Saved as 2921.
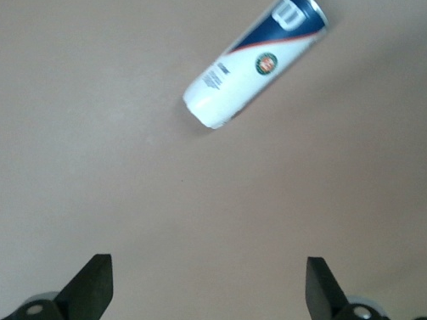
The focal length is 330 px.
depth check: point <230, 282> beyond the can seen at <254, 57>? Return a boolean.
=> true
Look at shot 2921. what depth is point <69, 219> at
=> approx. 59.5 centimeters
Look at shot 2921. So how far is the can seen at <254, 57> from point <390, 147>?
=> approx. 26.3 centimeters
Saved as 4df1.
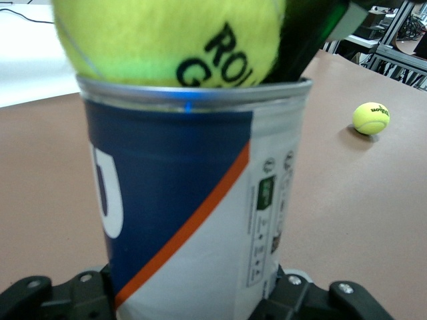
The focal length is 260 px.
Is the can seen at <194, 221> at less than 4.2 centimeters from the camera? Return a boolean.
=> false
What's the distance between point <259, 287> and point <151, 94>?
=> approx. 7.2 centimeters
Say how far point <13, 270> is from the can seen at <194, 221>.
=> approx. 25.0 centimeters
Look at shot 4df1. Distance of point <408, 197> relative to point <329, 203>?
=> approx. 15.3 centimeters
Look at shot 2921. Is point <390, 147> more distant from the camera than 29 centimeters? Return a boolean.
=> true
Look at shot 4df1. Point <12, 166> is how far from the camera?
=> approx. 32.0 centimeters
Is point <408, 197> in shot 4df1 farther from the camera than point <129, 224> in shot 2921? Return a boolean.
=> false
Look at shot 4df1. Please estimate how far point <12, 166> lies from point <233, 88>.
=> approx. 36.7 centimeters
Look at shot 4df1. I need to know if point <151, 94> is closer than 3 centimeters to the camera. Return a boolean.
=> false
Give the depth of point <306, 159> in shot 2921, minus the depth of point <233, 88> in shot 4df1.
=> 45.9 centimeters
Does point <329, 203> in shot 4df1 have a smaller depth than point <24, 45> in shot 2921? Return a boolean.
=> true
